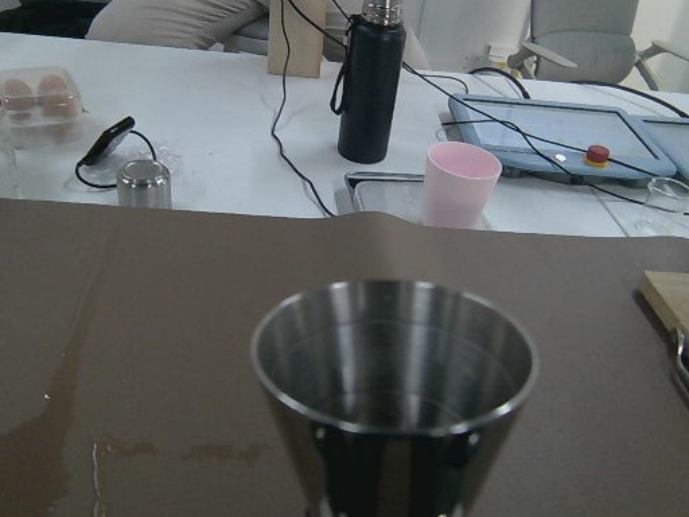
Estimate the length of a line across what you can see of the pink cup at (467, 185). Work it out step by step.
Real size ≈ 6.8 cm
Edge pixels: (424, 182), (492, 188)
Size in pixels = sqrt((492 - 424)^2 + (188 - 182)^2) = 68 px
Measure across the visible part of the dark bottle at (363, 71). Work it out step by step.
Real size ≈ 7.4 cm
Edge pixels: (343, 68), (399, 78)
Size in pixels = sqrt((399 - 343)^2 + (78 - 68)^2) = 57 px
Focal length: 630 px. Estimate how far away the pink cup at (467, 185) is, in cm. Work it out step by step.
Depth = focal length * real size / size in pixels = 630 * 6.8 / 68 = 63.0 cm
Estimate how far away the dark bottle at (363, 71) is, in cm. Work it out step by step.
Depth = focal length * real size / size in pixels = 630 * 7.4 / 57 = 81.8 cm
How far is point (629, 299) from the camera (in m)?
0.501
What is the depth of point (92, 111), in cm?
90.6
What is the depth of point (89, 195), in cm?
71.9
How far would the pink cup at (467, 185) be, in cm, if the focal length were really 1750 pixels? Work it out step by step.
Depth = focal length * real size / size in pixels = 1750 * 6.8 / 68 = 175.0 cm
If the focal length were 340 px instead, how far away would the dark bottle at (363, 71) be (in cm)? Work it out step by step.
Depth = focal length * real size / size in pixels = 340 * 7.4 / 57 = 44.1 cm
